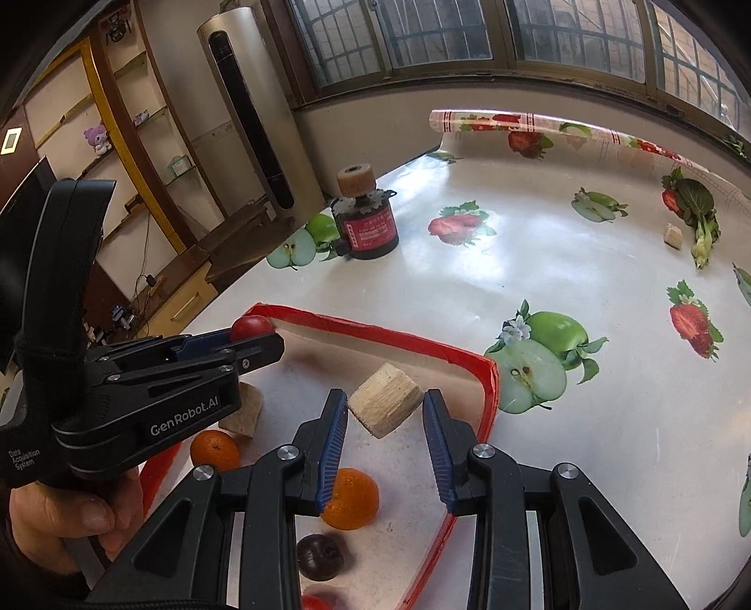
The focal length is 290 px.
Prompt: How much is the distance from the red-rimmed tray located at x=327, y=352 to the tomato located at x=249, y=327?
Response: 2.5 inches

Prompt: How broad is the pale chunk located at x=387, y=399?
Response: 1.1 inches

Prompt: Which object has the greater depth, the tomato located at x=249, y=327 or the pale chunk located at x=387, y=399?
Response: the tomato

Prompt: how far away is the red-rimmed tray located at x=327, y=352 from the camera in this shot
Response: 8.6 inches

